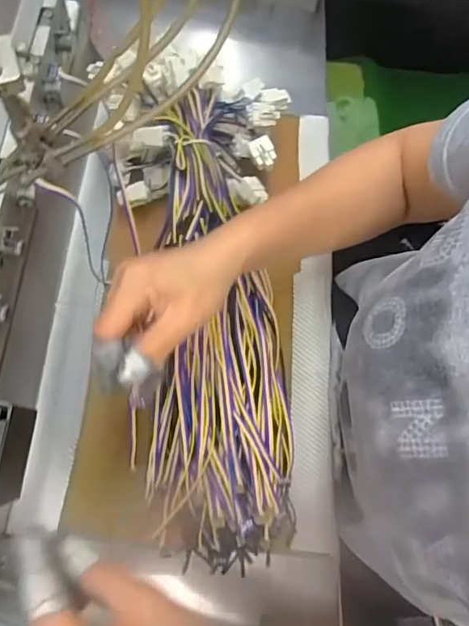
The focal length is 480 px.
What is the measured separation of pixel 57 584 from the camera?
24.6 cm

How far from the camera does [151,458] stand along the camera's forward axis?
1.288ft

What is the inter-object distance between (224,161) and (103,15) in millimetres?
333

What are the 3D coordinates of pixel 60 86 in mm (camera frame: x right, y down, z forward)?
(-129, -169, 330)

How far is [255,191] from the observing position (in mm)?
466

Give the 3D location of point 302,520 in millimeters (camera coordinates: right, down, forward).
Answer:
(56, 176, 434)

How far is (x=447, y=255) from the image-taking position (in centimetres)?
26.8

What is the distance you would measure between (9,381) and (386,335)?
33.4 centimetres

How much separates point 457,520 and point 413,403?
5.7cm

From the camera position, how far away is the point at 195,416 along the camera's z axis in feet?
1.29

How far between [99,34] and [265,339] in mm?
495

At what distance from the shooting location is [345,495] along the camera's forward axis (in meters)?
0.44

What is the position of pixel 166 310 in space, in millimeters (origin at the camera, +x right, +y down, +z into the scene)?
(-44, -4, 294)

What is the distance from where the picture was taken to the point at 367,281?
0.50 metres

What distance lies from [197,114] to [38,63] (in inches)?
6.15

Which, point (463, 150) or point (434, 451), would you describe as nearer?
point (434, 451)

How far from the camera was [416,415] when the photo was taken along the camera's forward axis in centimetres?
26.5

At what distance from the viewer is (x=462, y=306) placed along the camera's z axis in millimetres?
253

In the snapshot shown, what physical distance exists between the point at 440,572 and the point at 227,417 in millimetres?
196
